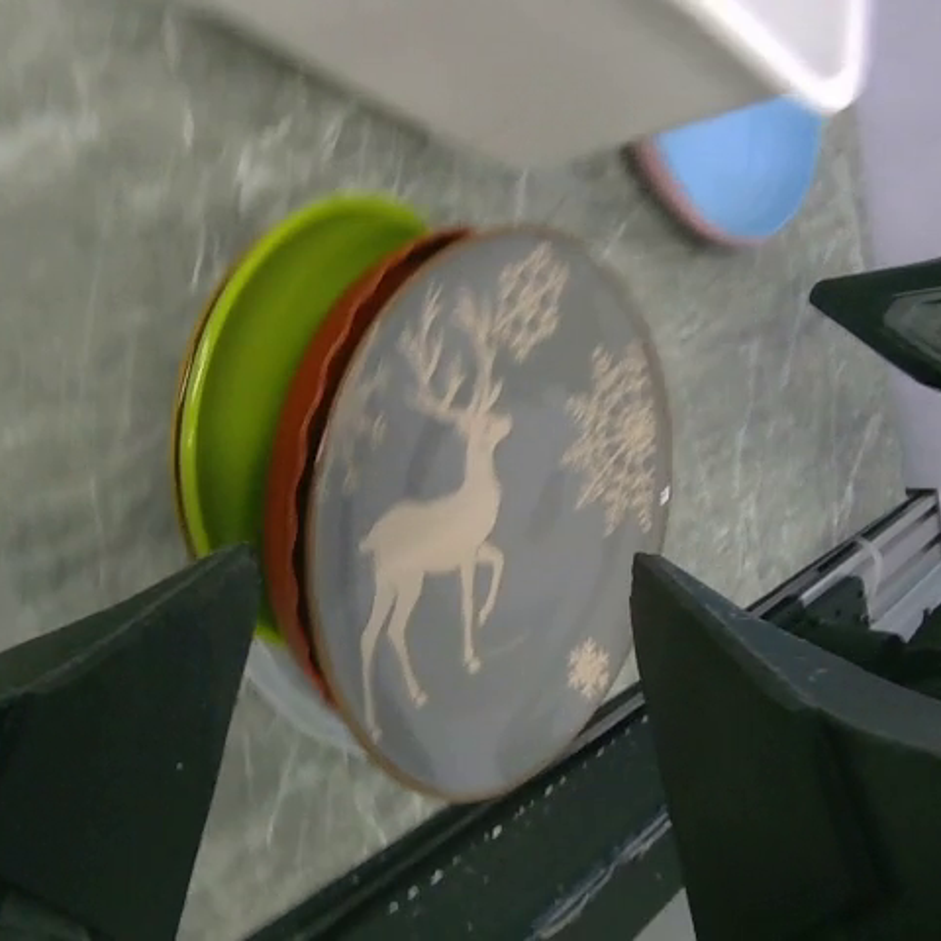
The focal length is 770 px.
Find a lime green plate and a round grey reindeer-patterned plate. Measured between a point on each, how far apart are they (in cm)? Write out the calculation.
Lime green plate: pixel (277, 295), depth ≈ 21.1 cm
Round grey reindeer-patterned plate: pixel (491, 485), depth ≈ 29.5 cm
Gap in the image plane ≈ 8.1 cm
Depth gap = 29.5 - 21.1 = 8.4 cm
Straight-line distance = sqrt(gap in the image plane^2 + depth gap^2) = sqrt(8.1^2 + 8.4^2) = 11.7 cm
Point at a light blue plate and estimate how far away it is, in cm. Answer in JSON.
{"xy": [732, 175], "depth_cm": 50.5}
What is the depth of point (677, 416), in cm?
48.3
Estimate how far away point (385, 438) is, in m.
0.24
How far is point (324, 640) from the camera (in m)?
0.22
